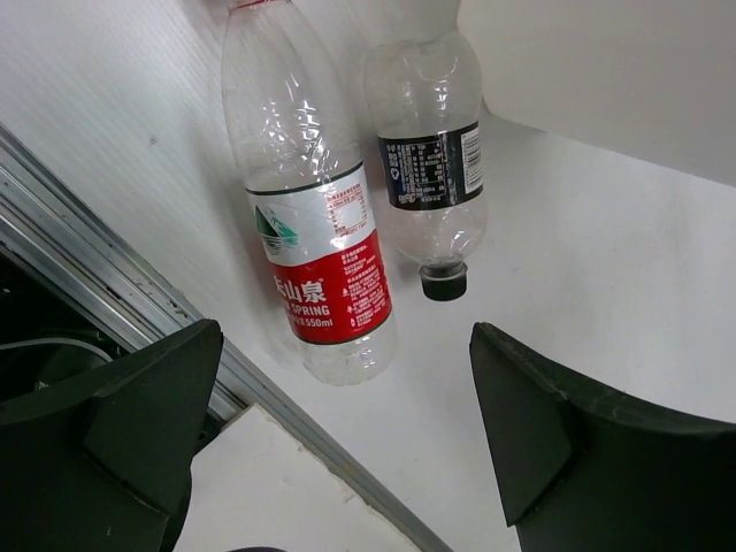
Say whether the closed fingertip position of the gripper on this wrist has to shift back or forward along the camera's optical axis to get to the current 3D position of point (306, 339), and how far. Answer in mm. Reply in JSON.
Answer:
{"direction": "forward", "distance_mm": 104}

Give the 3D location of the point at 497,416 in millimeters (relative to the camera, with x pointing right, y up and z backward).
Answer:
(37, -36, -120)

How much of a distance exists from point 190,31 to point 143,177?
0.075m

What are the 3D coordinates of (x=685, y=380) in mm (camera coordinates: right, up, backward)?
(423, -129, -578)

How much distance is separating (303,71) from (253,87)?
24 mm

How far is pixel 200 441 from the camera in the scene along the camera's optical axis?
0.977 feet

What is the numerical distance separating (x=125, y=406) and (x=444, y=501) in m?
0.429

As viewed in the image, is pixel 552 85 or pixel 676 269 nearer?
pixel 552 85

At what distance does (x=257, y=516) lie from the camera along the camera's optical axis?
1.129ft

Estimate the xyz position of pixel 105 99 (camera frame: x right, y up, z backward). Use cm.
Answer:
(-12.1, 8.6, -21.3)

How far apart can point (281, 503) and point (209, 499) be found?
0.188 ft

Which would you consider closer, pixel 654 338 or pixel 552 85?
pixel 552 85

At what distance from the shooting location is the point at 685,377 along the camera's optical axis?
0.575 meters

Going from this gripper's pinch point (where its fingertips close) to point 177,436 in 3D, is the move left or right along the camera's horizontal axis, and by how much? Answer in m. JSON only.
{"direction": "left", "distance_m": 0.042}

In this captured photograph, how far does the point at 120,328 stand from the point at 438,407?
0.859 feet

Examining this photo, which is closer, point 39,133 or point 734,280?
point 39,133

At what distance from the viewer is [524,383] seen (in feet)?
0.326

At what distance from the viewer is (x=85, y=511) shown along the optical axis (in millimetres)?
79

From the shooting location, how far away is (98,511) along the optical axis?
0.082 m

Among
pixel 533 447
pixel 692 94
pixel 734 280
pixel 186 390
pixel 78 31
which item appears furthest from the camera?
pixel 734 280

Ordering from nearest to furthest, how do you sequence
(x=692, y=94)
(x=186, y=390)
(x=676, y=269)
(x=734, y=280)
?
(x=186, y=390), (x=692, y=94), (x=676, y=269), (x=734, y=280)

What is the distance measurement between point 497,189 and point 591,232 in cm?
12.5

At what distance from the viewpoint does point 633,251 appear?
0.434 metres

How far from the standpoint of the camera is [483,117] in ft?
0.998

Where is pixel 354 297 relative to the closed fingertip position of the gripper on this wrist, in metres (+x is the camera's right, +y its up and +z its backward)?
(0.003, 0.008, -0.088)

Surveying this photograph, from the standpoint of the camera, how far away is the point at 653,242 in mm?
443

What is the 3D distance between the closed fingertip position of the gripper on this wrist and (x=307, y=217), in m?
0.082
